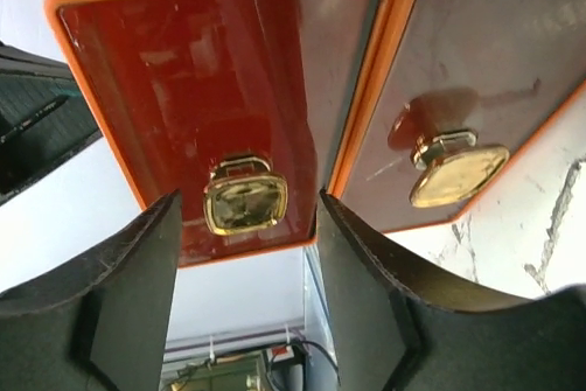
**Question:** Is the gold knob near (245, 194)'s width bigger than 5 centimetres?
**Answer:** Nope

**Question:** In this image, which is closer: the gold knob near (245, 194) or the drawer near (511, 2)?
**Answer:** The drawer

